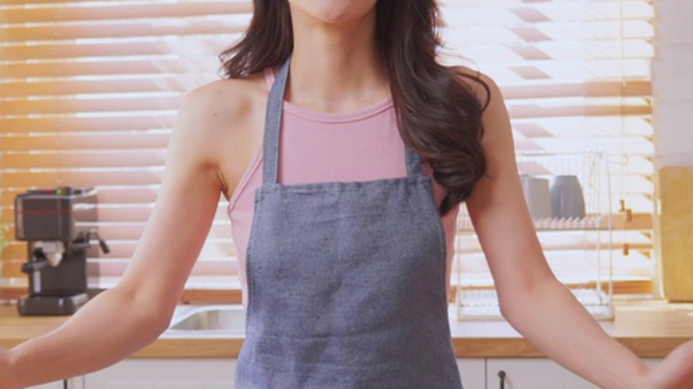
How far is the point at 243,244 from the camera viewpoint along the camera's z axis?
5.99 ft

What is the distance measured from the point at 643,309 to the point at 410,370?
1.59m

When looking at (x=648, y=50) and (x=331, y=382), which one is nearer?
(x=331, y=382)

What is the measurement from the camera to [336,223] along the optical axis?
1777mm

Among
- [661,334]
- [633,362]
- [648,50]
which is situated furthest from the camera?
[648,50]

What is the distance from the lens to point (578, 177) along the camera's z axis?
3137 millimetres

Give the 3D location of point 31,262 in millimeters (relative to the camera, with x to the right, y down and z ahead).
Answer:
(-773, 167, 3252)

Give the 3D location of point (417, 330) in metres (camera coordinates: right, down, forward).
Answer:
(0.09, 0.18, 1.79)

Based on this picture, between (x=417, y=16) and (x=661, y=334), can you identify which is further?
(x=661, y=334)

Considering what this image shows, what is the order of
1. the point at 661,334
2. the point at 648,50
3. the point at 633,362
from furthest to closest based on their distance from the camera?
1. the point at 648,50
2. the point at 661,334
3. the point at 633,362

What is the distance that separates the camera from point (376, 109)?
1.83 metres

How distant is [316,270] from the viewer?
5.82 feet

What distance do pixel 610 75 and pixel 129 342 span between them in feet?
6.44

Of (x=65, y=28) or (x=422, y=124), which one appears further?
(x=65, y=28)

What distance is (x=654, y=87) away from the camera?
336cm

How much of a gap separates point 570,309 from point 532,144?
1.72 m

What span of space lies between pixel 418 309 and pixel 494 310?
4.41 feet

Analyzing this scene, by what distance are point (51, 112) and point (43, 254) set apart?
0.46 meters

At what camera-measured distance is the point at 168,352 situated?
9.43 feet

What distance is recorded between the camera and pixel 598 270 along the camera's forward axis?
3175 millimetres

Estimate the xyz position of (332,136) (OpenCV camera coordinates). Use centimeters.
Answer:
(-2, -8, 182)

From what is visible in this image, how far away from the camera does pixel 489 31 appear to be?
3408 mm

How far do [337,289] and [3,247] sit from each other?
194cm
